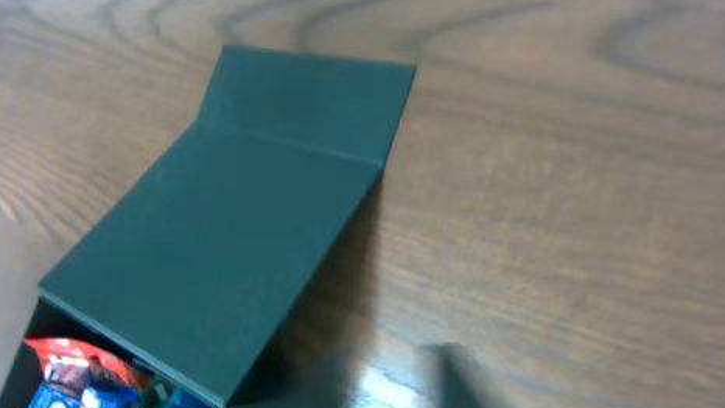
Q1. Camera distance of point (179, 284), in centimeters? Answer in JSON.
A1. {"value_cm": 34.0}

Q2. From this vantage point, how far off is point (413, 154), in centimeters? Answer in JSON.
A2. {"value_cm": 34.9}

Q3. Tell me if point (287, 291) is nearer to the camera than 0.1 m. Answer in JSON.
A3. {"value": false}

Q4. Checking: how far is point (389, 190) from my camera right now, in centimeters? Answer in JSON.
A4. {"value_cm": 35.1}

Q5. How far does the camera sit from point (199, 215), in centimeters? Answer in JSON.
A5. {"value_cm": 37.9}

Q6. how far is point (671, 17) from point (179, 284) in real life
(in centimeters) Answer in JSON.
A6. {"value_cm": 34.9}

